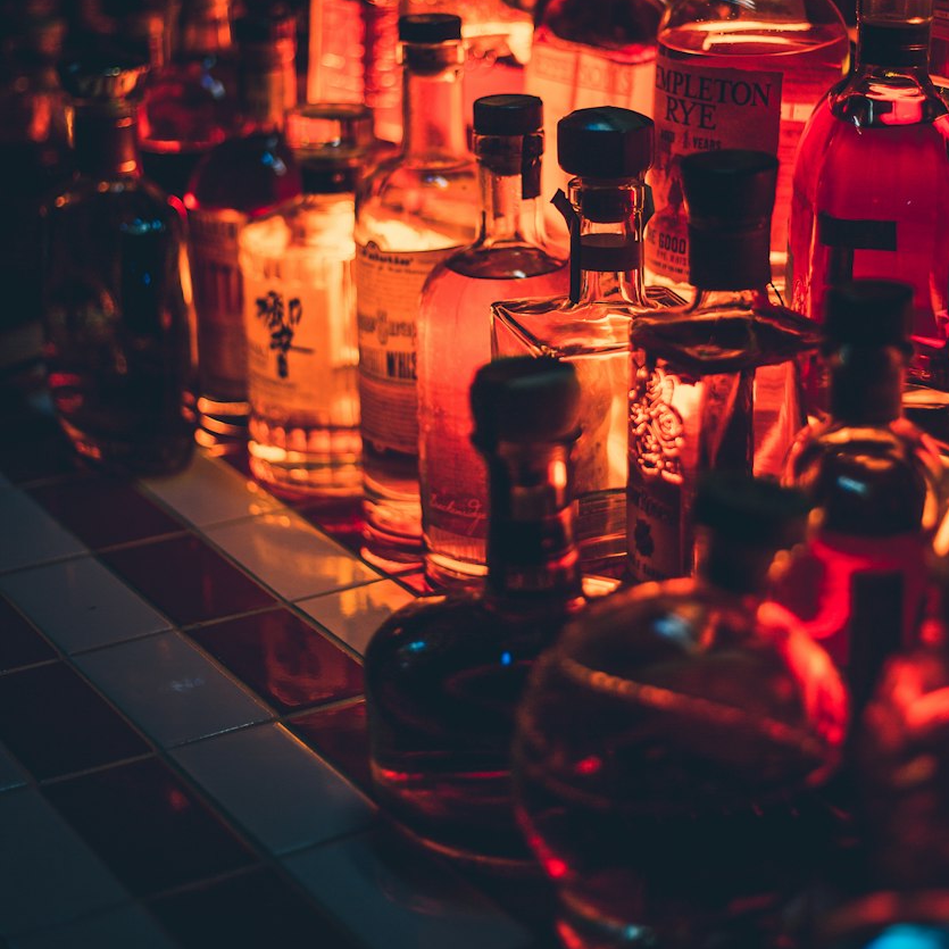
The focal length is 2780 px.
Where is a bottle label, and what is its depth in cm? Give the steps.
Pixel: (702, 127)
Edge pixels: (648, 267), (731, 68)
Size in pixels = √((731 − 648)² + (267 − 68)²) = 216 px
True size ≈ 10.5 cm
Distance = focal length × true size ÷ size in pixels = 2780 × 10.5 ÷ 216 = 135.1 cm
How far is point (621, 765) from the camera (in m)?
1.055
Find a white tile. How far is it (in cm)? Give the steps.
Pixel: (276, 788)
Edge pixels: (180, 747), (365, 825)
Size in pixels = √((365 − 180)² + (825 − 747)²) = 201 px
True size ≈ 8.9 cm
Distance = focal length × true size ÷ size in pixels = 2780 × 8.9 ÷ 201 = 123.1 cm
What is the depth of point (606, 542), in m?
1.341
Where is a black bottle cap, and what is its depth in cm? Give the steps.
Pixel: (524, 401)
Edge pixels: (471, 409), (579, 393)
Size in pixels = √((579 − 471)² + (409 − 393)²) = 109 px
True size ≈ 4.3 cm
Distance = focal length × true size ÷ size in pixels = 2780 × 4.3 ÷ 109 = 109.7 cm
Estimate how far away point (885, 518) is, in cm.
109.8
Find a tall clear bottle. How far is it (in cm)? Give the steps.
Pixel: (402, 264)
Edge pixels: (376, 554), (441, 13)
Size in pixels = √((441 − 376)² + (554 − 13)²) = 545 px
True size ≈ 28.5 cm
Distance = focal length × true size ÷ size in pixels = 2780 × 28.5 ÷ 545 = 145.4 cm
